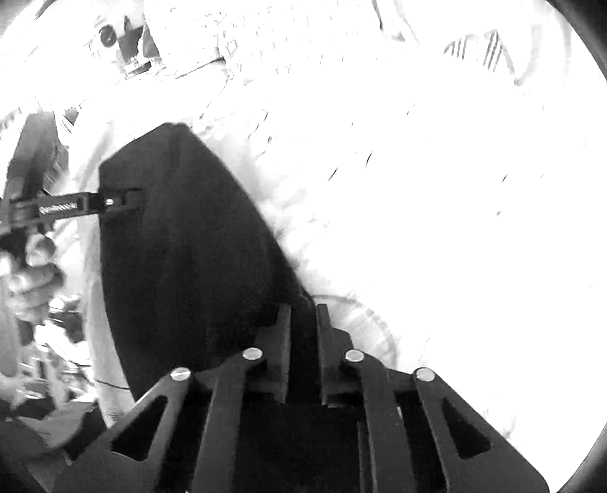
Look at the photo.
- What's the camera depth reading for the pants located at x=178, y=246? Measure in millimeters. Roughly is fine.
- Approximately 150 mm.
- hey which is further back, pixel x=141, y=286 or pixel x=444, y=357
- Pixel x=141, y=286.
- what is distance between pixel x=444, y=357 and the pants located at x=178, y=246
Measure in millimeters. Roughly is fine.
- Approximately 190 mm.
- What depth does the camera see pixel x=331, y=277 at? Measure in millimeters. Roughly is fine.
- Approximately 146 mm.
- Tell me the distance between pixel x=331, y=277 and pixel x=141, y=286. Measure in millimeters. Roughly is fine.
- Approximately 133 mm.
